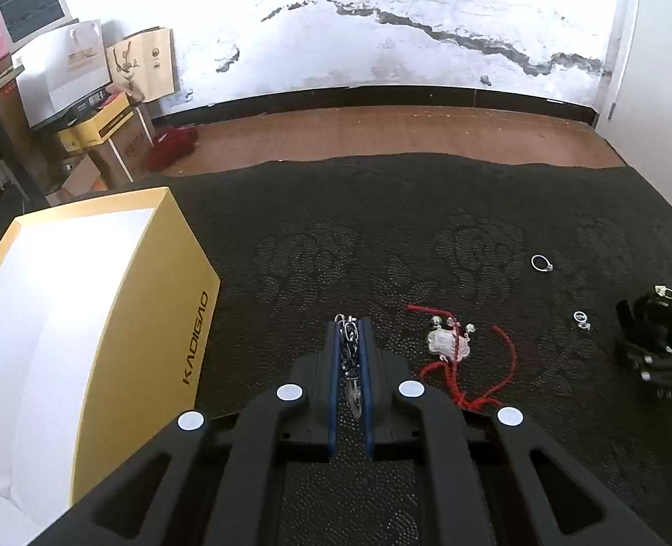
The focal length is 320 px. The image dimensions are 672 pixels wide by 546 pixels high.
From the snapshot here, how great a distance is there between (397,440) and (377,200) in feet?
0.886

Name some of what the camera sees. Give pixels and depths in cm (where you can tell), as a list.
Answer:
- brown wooden floor (369, 133): 119.0 cm
- thin silver ring (541, 262)
- silver link chain (349, 355)
- silver pendant (451, 350): 20.5 cm

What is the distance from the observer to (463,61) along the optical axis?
1.112m

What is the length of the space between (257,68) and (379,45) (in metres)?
0.554

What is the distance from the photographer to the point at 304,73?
47.39 inches

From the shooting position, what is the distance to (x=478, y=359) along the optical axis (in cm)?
20.6

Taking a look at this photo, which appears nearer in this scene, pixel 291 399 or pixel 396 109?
pixel 291 399

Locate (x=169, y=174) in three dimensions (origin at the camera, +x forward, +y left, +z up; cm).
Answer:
(116.0, 71.2, 40.5)

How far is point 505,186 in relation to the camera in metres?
0.310

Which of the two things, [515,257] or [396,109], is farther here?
[396,109]

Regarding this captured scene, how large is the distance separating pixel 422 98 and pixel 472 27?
0.441 metres

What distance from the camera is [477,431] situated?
6.4cm

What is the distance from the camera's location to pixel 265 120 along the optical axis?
1.333 m

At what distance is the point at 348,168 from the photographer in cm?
34.4

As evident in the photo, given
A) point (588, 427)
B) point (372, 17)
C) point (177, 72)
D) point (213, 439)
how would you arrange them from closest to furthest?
point (213, 439) < point (588, 427) < point (372, 17) < point (177, 72)

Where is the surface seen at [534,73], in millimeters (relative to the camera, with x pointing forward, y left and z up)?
(1089, -972, 957)

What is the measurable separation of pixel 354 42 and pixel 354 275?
1280 mm

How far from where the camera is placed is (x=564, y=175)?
319mm
